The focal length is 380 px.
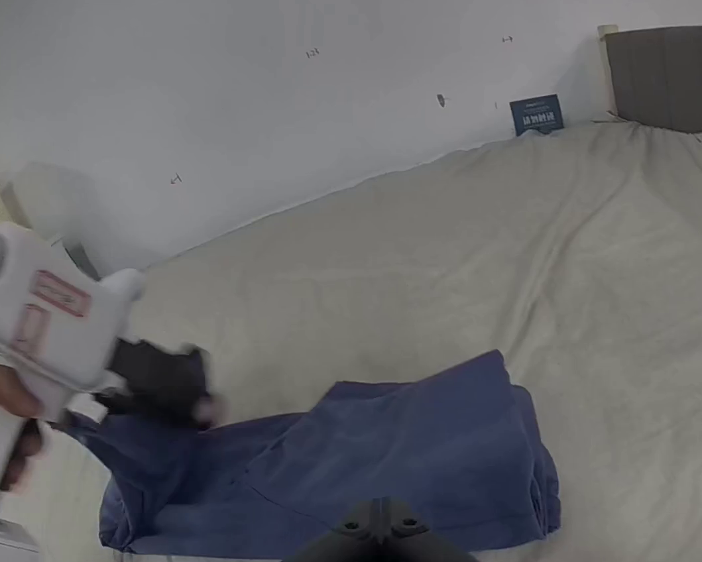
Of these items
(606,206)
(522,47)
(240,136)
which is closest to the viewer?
(606,206)

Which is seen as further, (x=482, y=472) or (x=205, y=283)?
(x=205, y=283)

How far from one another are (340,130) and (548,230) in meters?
0.906

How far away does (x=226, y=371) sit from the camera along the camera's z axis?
486mm

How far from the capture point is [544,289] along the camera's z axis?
0.388m

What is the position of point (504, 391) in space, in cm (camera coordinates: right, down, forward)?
(10.3, 7.2, 22.9)

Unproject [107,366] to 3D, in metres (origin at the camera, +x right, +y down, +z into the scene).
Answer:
(-0.156, 0.048, 0.204)

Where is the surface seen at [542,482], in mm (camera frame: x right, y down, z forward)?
(119, 122, 189)

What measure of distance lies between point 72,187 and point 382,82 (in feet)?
4.407

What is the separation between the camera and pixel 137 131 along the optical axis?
1.247m

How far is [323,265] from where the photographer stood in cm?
65.7

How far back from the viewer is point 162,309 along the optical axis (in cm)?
81.9

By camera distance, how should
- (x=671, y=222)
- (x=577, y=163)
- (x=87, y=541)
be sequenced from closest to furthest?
1. (x=87, y=541)
2. (x=671, y=222)
3. (x=577, y=163)

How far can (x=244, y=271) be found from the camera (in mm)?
803

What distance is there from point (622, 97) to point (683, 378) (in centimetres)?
111.0

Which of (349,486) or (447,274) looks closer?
(349,486)

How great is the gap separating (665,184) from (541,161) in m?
0.319

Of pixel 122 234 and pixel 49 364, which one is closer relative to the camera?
pixel 49 364

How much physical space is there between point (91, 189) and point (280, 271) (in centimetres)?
123.8

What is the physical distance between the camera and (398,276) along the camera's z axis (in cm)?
53.2

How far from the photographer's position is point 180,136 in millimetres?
1257

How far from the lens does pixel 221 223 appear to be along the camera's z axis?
140.7cm

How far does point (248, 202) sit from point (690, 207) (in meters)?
1.305
